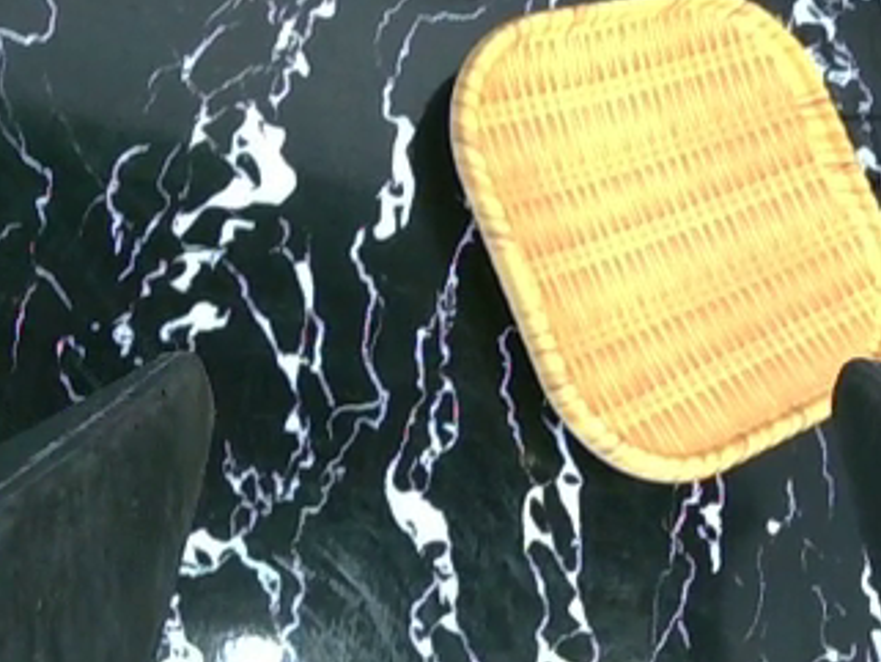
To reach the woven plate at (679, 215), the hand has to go right.
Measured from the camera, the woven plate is 467 mm away.
